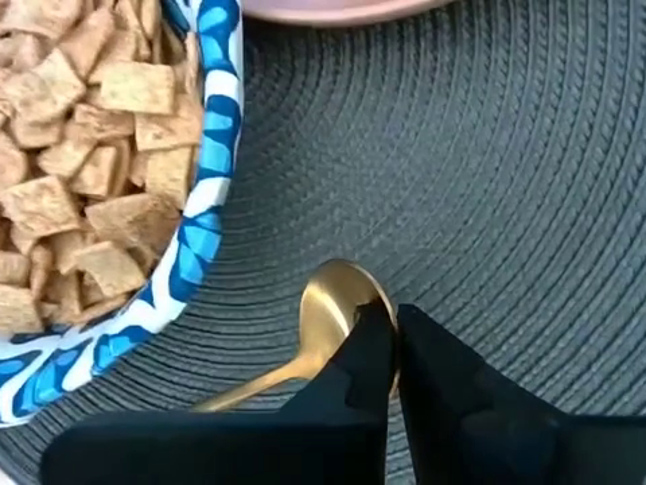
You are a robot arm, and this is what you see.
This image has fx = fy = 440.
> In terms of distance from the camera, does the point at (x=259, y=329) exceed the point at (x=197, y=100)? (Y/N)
Y.
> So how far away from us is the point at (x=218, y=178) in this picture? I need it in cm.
10.4 centimetres.
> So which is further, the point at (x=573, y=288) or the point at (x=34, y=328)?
The point at (x=34, y=328).
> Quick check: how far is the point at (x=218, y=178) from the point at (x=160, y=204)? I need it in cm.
3.4 centimetres.
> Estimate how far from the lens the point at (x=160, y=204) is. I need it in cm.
12.9 centimetres.
